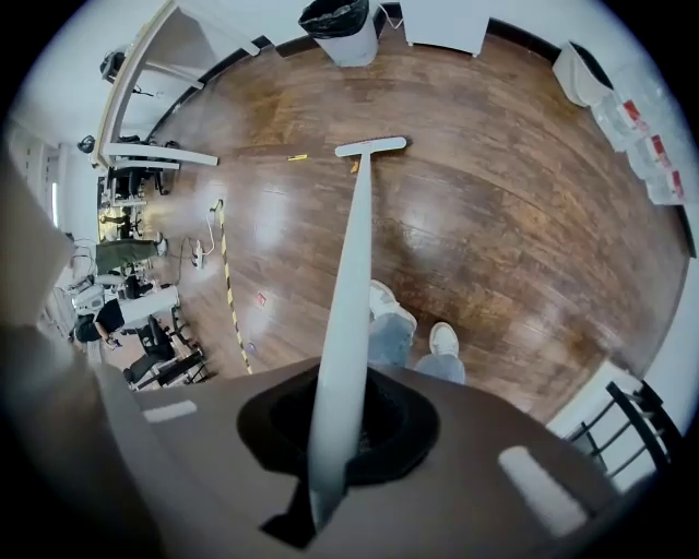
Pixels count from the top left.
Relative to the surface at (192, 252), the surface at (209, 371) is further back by 69.2 cm.
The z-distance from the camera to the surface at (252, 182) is 72.9 cm.
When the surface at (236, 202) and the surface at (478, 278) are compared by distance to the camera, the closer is the surface at (478, 278).
